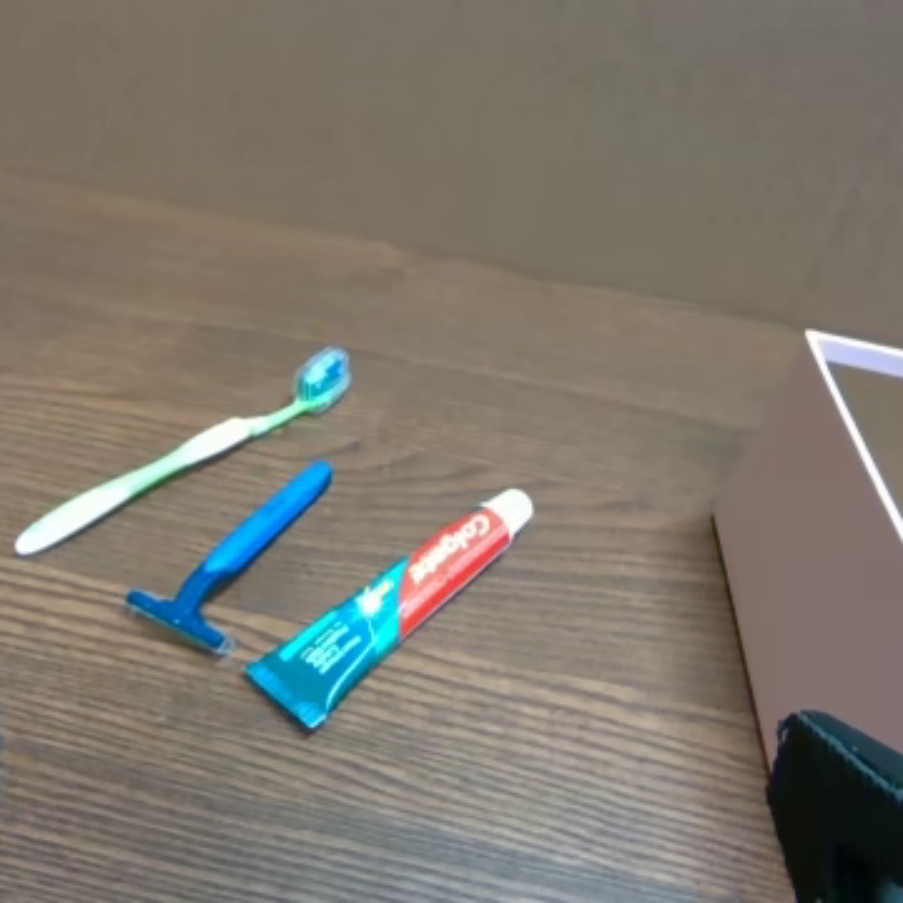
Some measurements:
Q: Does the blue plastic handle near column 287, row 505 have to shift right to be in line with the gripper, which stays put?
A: Yes
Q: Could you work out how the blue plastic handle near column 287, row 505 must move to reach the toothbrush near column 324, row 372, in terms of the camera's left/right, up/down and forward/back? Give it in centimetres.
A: Right by 1.0 cm / up by 6.3 cm / forward by 7.6 cm
